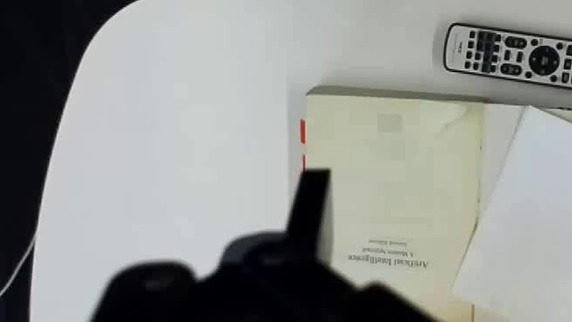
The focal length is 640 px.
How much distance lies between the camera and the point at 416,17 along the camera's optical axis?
65.7cm

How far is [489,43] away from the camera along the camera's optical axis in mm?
621

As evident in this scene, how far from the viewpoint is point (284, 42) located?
2.327 feet

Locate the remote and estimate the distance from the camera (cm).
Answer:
(549,60), 60.8 cm

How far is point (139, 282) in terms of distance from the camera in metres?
0.11

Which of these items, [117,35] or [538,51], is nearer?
[538,51]

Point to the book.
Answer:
(391, 189)

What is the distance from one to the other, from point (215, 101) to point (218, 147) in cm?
5.4

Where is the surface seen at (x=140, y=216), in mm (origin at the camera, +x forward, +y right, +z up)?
(815, -171, -65)

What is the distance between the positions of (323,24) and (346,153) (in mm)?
143

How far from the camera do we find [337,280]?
109 millimetres

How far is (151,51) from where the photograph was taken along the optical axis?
76.1 cm

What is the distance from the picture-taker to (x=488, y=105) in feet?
2.02

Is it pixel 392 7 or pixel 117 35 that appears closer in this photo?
pixel 392 7

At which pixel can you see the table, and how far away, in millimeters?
[166,153], 785 millimeters

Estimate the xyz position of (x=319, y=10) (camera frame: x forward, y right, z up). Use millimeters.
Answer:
(689, 37, 162)

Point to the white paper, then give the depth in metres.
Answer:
(561, 224), 0.604 metres

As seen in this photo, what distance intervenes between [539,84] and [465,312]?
0.25m

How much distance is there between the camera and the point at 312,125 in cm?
67.8

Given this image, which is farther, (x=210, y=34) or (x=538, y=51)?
(x=210, y=34)

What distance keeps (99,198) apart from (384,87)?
378 mm
